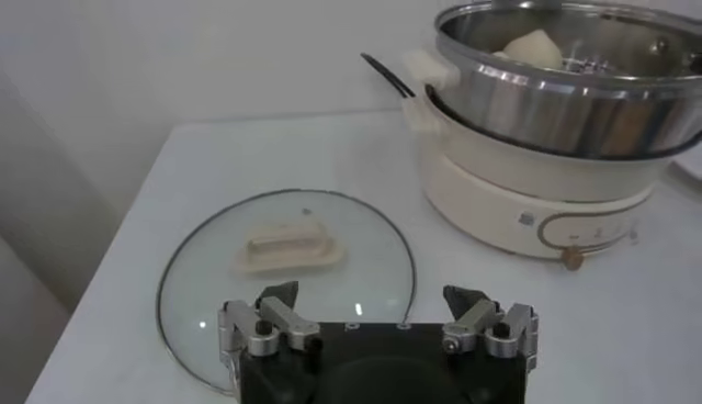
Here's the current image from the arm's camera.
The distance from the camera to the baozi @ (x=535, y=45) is 44.7 centimeters.
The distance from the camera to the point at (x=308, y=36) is 59.7 centimeters.
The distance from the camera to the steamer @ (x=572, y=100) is 30.2 centimeters.
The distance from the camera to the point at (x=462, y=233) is 45.5 centimeters.
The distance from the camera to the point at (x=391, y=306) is 36.8 centimeters.
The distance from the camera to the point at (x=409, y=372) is 12.6 centimeters.
